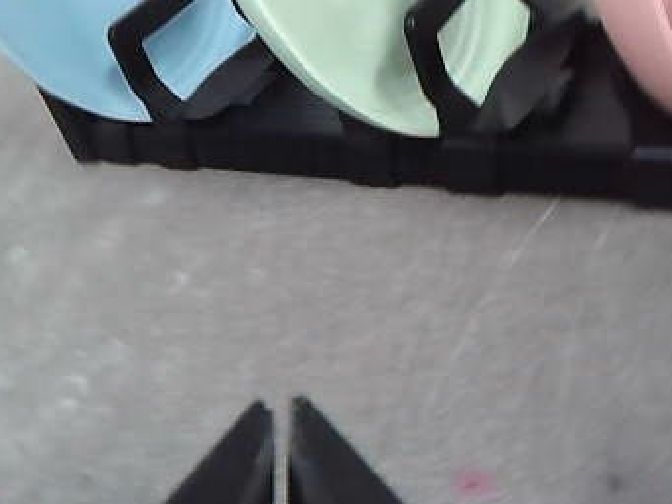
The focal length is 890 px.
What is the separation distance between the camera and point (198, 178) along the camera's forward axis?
44.5cm

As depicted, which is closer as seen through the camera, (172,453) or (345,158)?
(172,453)

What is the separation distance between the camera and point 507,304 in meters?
0.312

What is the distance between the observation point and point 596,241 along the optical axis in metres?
0.326

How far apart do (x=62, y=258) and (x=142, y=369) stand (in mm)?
109

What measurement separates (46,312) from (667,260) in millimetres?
252

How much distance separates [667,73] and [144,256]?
0.764ft

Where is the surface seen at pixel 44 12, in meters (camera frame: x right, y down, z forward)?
(-0.147, -0.121, 0.437)

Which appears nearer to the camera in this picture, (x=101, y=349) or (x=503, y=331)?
(x=503, y=331)

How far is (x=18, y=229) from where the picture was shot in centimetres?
45.6

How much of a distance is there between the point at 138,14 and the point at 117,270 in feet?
0.440

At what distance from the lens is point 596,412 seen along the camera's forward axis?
10.48 inches

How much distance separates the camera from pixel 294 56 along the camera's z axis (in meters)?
0.315

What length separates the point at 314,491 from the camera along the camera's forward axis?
9.8 cm

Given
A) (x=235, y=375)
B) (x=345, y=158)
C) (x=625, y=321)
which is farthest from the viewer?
(x=345, y=158)

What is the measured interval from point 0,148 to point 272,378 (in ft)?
1.049

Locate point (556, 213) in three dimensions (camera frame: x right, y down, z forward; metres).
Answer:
(0.083, -0.015, 0.345)

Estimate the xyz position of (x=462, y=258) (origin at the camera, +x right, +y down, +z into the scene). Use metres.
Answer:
(0.047, 0.002, 0.338)

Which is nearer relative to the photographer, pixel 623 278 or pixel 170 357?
pixel 623 278

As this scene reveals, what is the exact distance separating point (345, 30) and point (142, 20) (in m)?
0.127

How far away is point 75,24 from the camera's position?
453 mm

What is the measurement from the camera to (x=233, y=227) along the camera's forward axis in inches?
15.75

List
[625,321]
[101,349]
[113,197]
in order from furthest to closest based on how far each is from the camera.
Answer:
[113,197] > [101,349] > [625,321]
